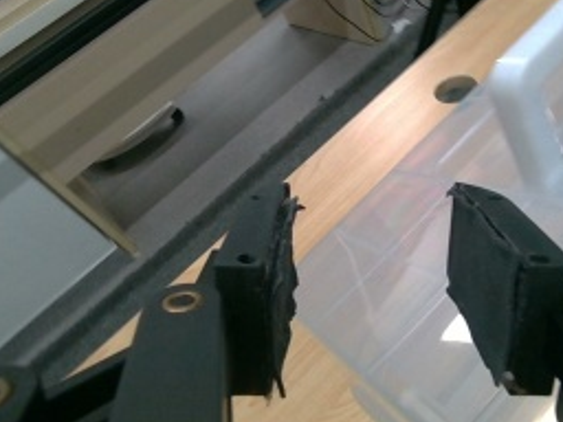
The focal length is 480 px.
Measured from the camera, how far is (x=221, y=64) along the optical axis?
7.032 ft

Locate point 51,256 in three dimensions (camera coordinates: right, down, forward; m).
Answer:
(-0.652, 0.127, 1.417)

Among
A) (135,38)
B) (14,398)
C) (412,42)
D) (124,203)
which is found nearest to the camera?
(14,398)

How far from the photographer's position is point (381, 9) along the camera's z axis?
1714 millimetres

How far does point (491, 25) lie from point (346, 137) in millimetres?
241

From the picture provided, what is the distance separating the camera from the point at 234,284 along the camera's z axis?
0.245ft

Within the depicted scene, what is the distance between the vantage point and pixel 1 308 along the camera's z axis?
139.8 cm

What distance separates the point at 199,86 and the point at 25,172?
975 millimetres

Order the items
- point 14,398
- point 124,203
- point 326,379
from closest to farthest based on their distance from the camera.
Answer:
point 14,398 → point 326,379 → point 124,203

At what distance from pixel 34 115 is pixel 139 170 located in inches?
24.81

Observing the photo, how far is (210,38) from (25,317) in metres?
0.98

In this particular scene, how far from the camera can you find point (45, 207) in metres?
1.35

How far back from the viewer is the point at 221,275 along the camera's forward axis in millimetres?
75

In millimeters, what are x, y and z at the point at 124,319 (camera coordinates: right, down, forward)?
(-441, 307, 1398)

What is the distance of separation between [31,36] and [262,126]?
2.529 ft

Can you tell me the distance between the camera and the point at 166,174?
70.03 inches

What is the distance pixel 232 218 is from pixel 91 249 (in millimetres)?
427

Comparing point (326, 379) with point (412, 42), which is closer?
point (326, 379)

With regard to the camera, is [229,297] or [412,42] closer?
[229,297]

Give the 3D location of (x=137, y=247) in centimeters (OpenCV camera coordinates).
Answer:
(-45.9, 11.5, 158.1)

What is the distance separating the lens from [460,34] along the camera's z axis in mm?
591

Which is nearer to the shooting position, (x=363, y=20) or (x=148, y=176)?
(x=363, y=20)

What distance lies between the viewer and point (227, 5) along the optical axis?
1.41 metres
